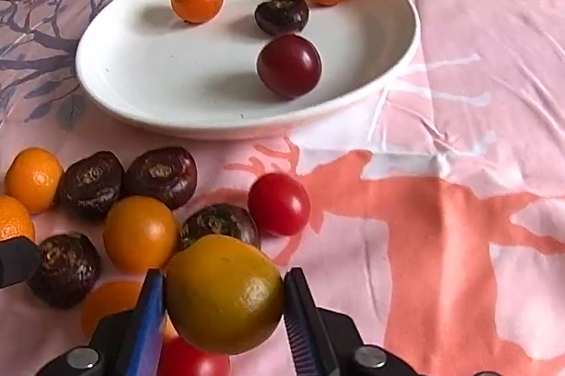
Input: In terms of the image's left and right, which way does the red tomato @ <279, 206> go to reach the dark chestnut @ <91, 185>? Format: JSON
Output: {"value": "left"}
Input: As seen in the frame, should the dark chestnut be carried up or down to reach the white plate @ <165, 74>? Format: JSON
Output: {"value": "up"}
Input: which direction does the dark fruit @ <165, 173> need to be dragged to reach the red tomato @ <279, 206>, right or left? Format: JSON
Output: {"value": "right"}
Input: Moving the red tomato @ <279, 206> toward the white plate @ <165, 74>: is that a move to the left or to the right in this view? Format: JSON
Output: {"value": "left"}
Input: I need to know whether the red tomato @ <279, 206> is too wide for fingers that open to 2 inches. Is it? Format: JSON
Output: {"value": false}
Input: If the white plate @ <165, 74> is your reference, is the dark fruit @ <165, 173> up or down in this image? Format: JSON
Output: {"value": "down"}
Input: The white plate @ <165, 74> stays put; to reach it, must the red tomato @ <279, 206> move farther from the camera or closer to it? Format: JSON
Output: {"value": "farther"}
